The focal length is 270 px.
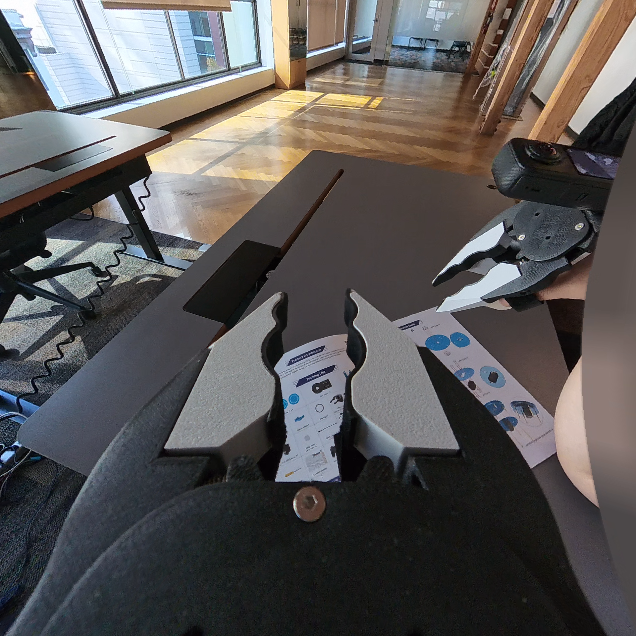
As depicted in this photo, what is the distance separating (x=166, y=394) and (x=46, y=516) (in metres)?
1.36

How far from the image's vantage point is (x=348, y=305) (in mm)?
129

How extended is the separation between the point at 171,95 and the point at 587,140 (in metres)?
4.56

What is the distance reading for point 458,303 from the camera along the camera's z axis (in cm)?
30.4

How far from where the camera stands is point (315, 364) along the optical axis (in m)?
0.42

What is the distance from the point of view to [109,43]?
112.65 inches

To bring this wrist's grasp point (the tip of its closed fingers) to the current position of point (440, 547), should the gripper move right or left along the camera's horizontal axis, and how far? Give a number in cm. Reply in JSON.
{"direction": "right", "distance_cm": 2.1}

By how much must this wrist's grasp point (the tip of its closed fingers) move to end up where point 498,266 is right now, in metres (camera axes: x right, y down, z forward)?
(0.182, -0.037, 0.117)

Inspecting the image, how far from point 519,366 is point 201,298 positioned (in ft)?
1.96

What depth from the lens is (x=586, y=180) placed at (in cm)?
18.1

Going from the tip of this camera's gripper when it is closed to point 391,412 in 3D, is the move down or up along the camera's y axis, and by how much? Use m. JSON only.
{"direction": "down", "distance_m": 0.040}

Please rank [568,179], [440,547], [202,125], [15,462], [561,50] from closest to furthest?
[440,547] → [568,179] → [15,462] → [202,125] → [561,50]

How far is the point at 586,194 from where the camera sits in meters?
0.19

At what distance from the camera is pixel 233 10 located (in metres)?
4.34

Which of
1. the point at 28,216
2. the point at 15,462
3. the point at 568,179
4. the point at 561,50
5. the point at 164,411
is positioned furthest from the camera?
the point at 561,50

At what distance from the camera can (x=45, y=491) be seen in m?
0.94

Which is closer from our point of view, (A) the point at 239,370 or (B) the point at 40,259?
(A) the point at 239,370

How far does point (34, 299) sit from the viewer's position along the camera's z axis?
152.1 cm

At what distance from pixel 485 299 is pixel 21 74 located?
3267 mm

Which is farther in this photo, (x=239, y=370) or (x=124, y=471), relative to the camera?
(x=239, y=370)

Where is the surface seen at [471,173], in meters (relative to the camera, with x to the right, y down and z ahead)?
(1.783, -1.675, 3.098)

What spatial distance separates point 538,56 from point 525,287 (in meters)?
6.63

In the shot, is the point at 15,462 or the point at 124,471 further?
the point at 15,462

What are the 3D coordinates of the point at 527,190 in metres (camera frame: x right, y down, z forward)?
(0.150, -0.091, 0.191)

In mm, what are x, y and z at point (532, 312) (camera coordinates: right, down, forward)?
(441, -12, 549)

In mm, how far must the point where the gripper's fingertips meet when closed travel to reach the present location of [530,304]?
241

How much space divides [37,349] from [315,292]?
62.22 inches
